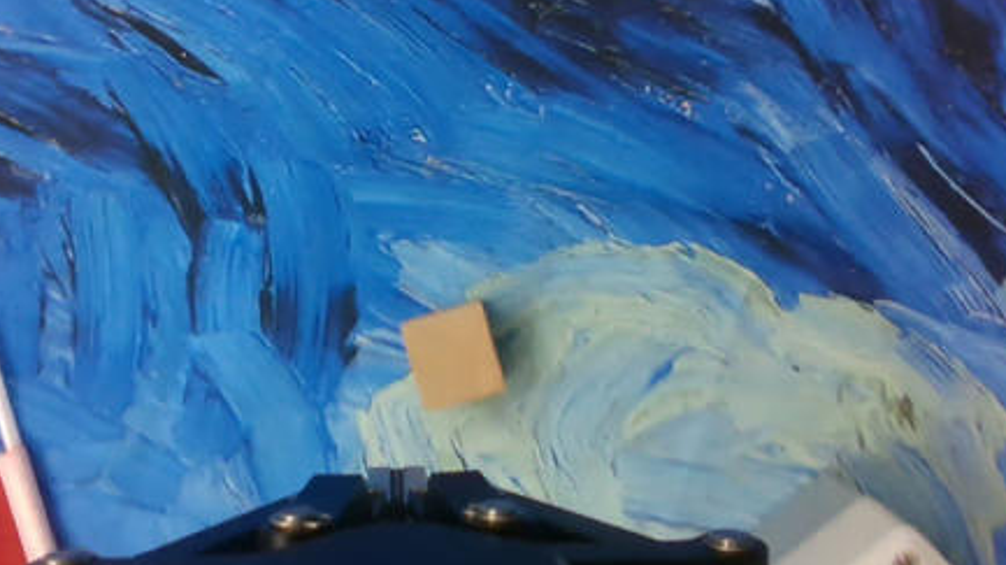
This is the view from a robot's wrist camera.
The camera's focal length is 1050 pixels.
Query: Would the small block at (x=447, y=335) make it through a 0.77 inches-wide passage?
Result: no
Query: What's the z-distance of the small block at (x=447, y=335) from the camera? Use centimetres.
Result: 35.9 centimetres
